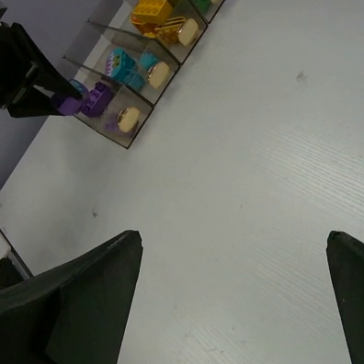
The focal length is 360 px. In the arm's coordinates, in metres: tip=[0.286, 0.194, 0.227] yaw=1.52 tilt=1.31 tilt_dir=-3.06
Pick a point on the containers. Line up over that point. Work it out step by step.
Containers: pixel (139, 70)
Spot straight below the gripper: (349, 301)
Offset right in the image ≈ -0.240 m
Offset up in the image ≈ 0.326 m
Image right, in the arm's axes = (cos(yaw), sin(yaw)) = (cos(1.52), sin(1.52)) = (0.051, 0.999)
Image up, in the arm's axes = (-sin(yaw), cos(yaw)) = (-0.999, 0.051)
Move = offset right × image right + offset up × image up = -0.240 × (0.051, 0.999) + 0.326 × (-0.999, 0.051) = (-0.338, -0.223) m
Target = tip + move = (0.286, 0.194) + (-0.338, -0.223) = (-0.052, -0.029) m
Distance to move = √((-0.338)² + (-0.223)²) = 0.405 m
Lined up already (within 0.02 m)? 0.405 ≥ 0.02, so no
